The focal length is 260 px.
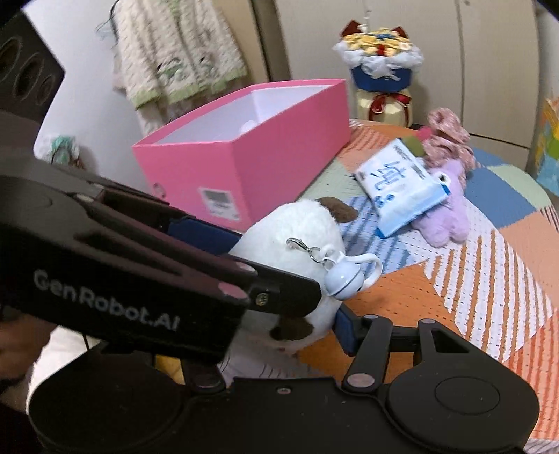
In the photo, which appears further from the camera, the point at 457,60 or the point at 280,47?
the point at 280,47

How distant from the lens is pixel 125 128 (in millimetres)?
1252

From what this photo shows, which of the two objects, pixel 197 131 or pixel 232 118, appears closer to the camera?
pixel 197 131

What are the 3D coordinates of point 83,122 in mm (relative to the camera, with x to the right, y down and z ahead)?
(-1106, -691, 1007)

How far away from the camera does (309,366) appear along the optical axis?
166 millimetres

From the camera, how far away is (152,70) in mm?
736

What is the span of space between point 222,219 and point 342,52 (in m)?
0.662

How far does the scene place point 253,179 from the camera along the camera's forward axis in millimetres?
236

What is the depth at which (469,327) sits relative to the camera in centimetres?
15.6

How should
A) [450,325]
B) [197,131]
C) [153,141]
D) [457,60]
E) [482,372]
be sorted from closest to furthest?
[482,372], [450,325], [153,141], [197,131], [457,60]

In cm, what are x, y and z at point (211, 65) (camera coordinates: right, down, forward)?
(-31.7, -81.1, 92.6)

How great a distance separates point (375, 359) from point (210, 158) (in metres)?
0.212

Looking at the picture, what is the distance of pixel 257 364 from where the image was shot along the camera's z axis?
17.3 centimetres

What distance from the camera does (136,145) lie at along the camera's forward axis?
11.44 inches

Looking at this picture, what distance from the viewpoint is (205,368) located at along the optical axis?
6.1 cm

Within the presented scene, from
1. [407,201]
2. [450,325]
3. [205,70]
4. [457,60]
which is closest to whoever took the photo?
[450,325]

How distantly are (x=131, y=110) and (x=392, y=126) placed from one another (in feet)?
4.942

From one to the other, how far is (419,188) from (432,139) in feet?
0.329

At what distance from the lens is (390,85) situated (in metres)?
0.613

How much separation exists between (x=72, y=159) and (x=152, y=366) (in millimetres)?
1473

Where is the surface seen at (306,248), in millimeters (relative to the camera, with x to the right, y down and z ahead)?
(11, 1, 118)

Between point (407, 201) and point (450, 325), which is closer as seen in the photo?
point (450, 325)

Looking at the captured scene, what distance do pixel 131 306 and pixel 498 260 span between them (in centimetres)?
28.3
